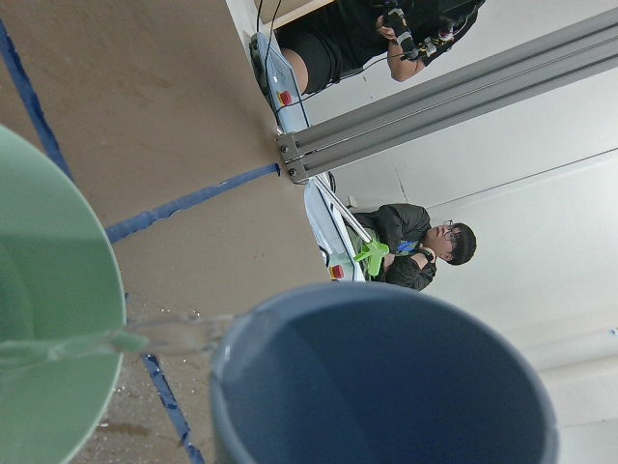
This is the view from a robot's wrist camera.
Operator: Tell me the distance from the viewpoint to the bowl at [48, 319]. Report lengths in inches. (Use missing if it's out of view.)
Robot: 7.1
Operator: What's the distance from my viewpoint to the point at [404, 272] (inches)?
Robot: 83.7
